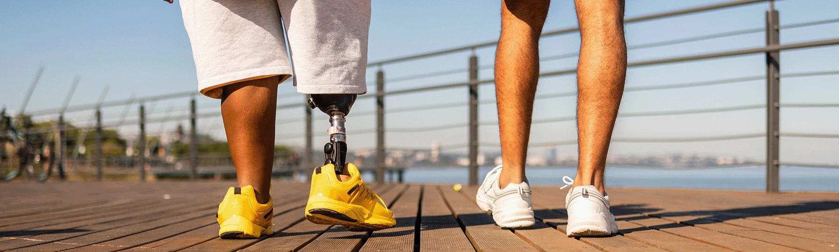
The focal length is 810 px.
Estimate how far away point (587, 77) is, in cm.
190.7
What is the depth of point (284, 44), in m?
1.95
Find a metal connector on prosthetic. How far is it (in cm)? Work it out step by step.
Position in the image: (335, 126)
Edge pixels: (332, 94), (337, 174)
Size in pixels = √((337 − 332)² + (174 − 94)²) = 80 px
Actual size ≈ 19.0 cm
Distance = focal length × actual size ÷ size in pixels = 810 × 19.0 ÷ 80 = 192.4 cm
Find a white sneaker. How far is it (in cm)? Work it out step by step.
Position in the image: (506, 201)
Edge pixels: (483, 182), (532, 223)
Size in pixels = √((532 − 483)² + (223 − 182)²) = 64 px
Actual size ≈ 15.9 cm
Distance = focal length × actual size ÷ size in pixels = 810 × 15.9 ÷ 64 = 201.2 cm
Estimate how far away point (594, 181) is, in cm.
188.0
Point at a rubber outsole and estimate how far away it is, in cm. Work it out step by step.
Position in the image: (340, 220)
Edge pixels: (306, 214), (390, 227)
Size in pixels = √((390 − 306)² + (227 − 214)²) = 85 px
Actual size ≈ 18.9 cm
Distance = focal length × actual size ÷ size in pixels = 810 × 18.9 ÷ 85 = 180.1 cm
